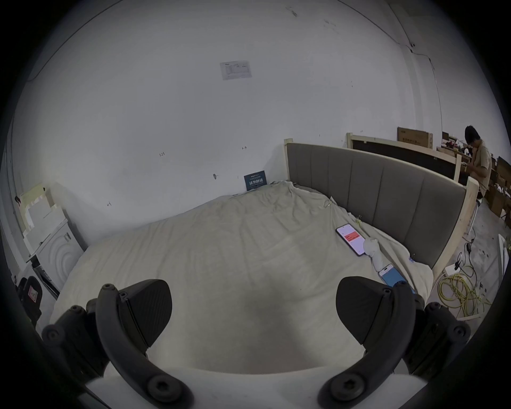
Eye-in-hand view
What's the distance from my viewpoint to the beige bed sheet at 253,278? 47.3 centimeters
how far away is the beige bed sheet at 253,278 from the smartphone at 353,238 40.8 centimeters
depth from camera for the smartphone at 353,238 50.7 centimeters
